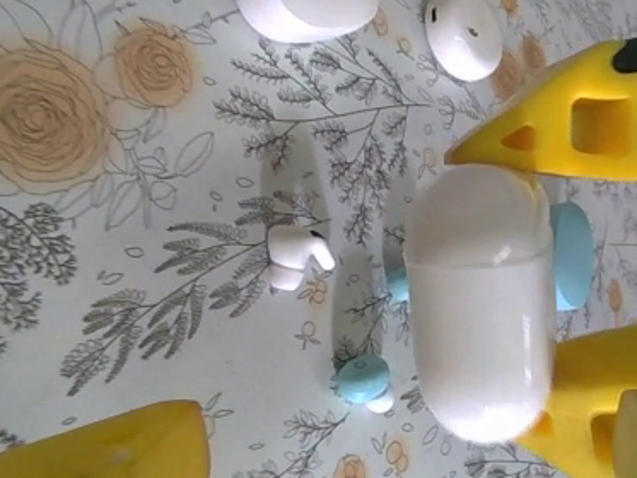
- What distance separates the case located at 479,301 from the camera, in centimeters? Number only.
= 9.4
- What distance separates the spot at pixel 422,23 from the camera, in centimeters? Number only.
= 32.1
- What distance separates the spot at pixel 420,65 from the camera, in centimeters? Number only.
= 31.5
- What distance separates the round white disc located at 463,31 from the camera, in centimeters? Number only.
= 30.7
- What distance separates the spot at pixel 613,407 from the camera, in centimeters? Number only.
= 11.7
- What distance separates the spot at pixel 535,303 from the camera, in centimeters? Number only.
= 9.8
